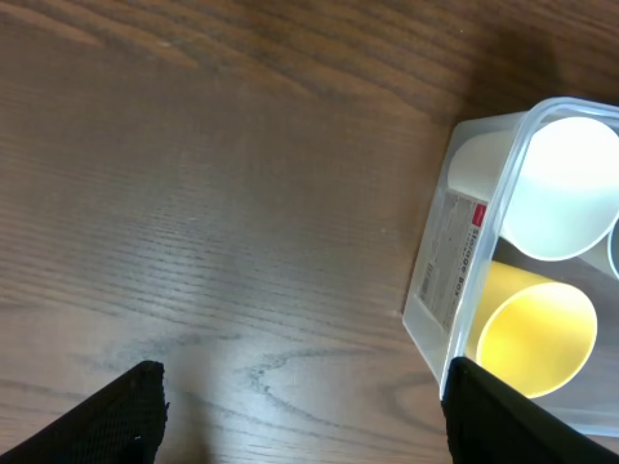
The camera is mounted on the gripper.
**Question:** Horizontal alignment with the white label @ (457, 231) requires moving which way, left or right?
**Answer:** Right.

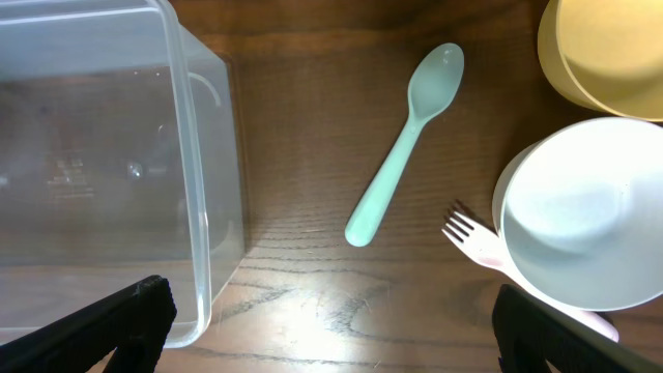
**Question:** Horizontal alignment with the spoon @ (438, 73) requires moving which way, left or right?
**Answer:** Right.

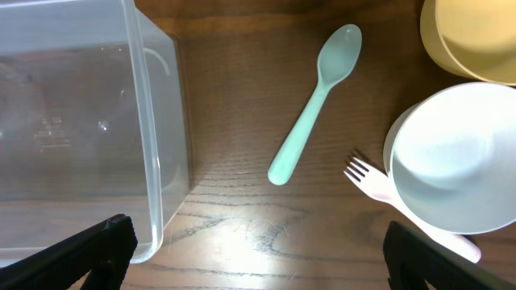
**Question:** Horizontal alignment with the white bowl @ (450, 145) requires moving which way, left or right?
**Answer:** Right.

